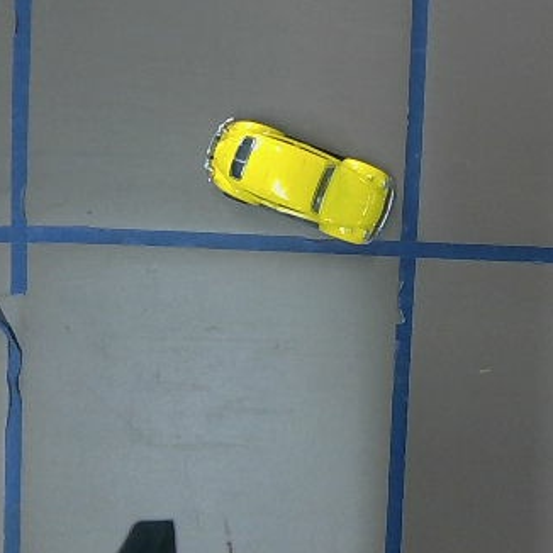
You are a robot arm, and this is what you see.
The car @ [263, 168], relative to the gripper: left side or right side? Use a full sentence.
The car @ [263, 168] lies to the gripper's left.

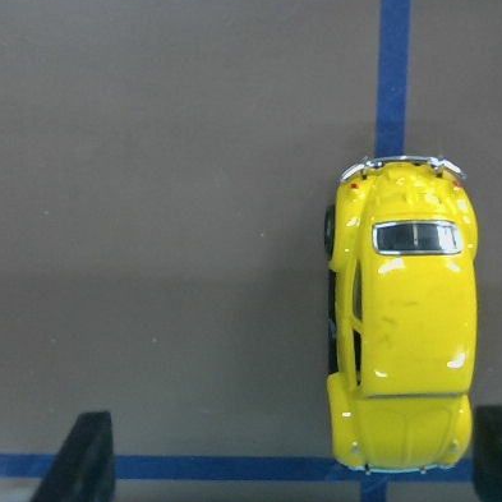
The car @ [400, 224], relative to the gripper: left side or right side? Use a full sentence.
The car @ [400, 224] lies to the gripper's right.

